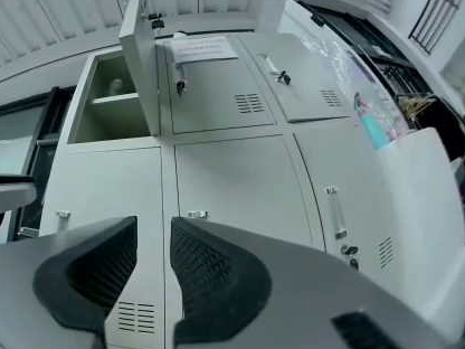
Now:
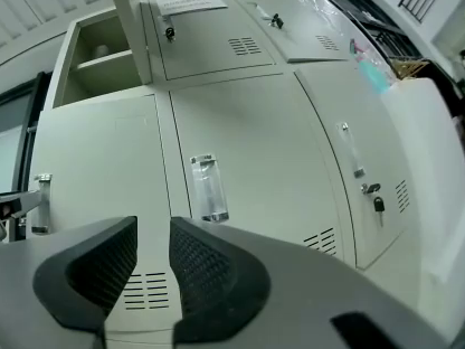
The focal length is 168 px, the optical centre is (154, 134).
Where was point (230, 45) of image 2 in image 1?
[236, 101]
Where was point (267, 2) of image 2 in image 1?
[277, 54]
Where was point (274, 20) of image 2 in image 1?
[281, 76]
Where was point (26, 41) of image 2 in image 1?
[44, 56]
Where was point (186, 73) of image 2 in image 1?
[191, 128]
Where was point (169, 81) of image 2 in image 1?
[175, 135]
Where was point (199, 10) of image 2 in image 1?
[211, 60]
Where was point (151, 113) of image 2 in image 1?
[156, 165]
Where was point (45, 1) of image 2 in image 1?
[66, 20]
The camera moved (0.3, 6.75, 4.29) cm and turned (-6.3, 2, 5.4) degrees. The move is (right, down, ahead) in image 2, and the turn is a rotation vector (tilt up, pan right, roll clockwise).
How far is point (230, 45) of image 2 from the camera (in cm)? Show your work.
Match in image 1: (236, 101)
Lens distortion: too large to triangulate
Estimated depth ≈ 36.0 cm
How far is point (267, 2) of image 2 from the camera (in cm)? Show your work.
Match in image 1: (277, 54)
Lens distortion: too large to triangulate
Estimated depth ≈ 41.5 cm
